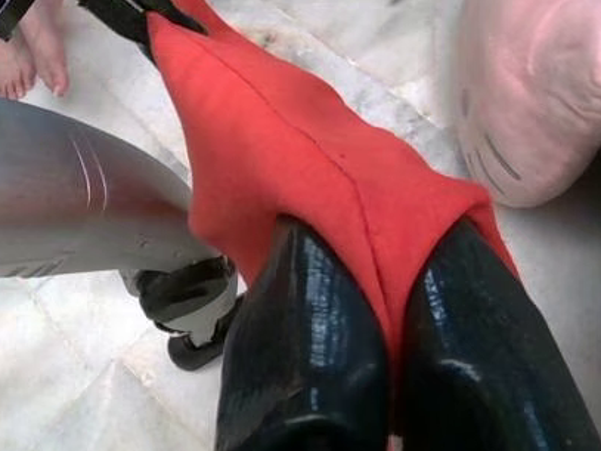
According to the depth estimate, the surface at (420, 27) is 38.2 inches from the camera.
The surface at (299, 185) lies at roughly 3.0 inches from the camera.
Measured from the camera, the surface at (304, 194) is 2.9 inches away.
